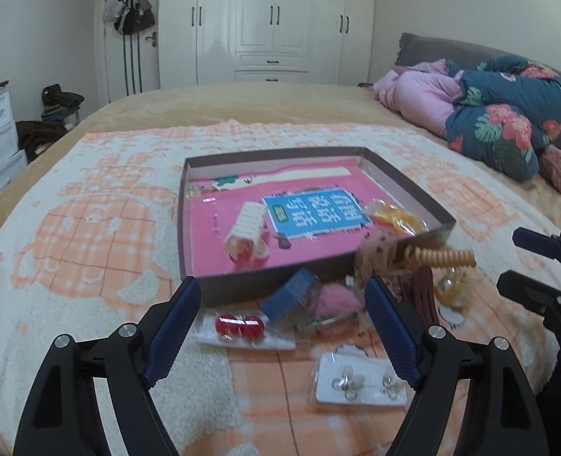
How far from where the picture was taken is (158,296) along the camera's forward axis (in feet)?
0.642

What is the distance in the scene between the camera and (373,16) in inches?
78.58

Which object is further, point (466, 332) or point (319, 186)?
point (319, 186)

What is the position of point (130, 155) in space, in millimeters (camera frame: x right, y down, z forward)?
(-302, -142, 427)

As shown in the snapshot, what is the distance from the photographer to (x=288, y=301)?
15.9cm

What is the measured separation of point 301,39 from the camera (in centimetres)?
210.8

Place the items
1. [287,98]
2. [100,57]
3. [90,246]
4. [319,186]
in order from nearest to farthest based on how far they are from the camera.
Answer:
[90,246]
[319,186]
[287,98]
[100,57]

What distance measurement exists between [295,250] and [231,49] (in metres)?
2.595

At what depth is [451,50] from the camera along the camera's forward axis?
1156 mm

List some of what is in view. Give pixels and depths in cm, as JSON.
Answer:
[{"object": "silver earring card", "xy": [361, 381], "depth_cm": 13.7}, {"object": "red earring packet", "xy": [240, 325], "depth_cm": 16.3}]

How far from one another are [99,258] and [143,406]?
241 mm

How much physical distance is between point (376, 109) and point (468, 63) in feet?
3.179

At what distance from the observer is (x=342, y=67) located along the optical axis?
7.821ft

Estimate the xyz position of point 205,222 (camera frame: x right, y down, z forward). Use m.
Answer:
(-0.086, -0.006, 0.283)

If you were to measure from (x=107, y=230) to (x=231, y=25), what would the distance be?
2593 millimetres

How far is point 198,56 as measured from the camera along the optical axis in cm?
199.5

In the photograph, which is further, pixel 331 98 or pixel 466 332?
pixel 331 98

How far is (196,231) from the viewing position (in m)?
0.269
